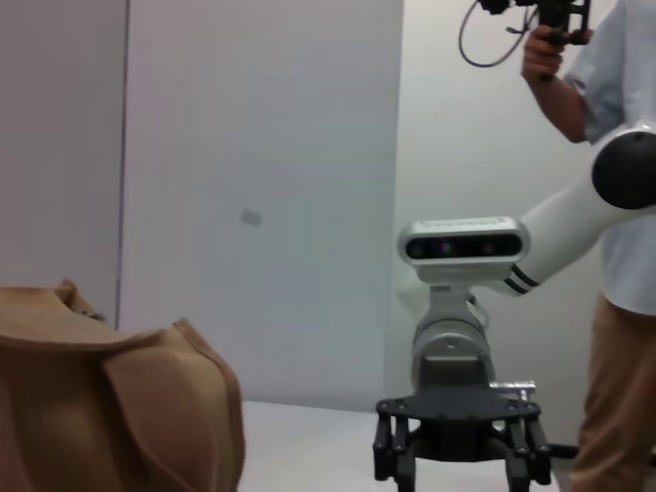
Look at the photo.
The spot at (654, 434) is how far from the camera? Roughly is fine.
The spot at (654, 434) appears at a camera distance of 1151 millimetres.
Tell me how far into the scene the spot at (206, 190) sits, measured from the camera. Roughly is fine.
From the lens, the spot at (206, 190) is about 934 millimetres away.
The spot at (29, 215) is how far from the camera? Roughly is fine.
Along the camera's viewing axis, the spot at (29, 215) is 751 millimetres out.
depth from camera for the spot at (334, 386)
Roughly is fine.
Measured from the camera, the spot at (334, 386) is 933 millimetres away.
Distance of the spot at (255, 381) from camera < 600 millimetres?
No.
